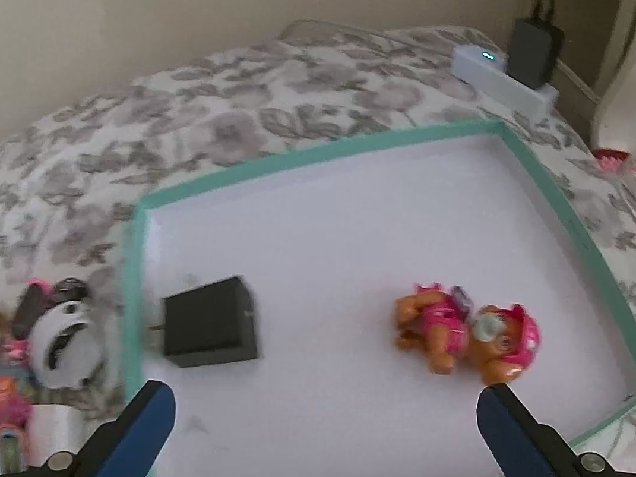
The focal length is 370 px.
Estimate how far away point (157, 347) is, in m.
0.211
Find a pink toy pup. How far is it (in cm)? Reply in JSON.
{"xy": [465, 333], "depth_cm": 17.3}
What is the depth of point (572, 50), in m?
0.339
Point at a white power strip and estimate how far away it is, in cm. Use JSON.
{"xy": [501, 81], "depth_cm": 29.8}
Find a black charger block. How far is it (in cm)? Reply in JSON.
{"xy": [210, 330], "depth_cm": 18.5}
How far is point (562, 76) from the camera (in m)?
0.354
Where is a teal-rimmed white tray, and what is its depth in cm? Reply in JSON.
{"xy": [532, 164], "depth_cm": 23.4}
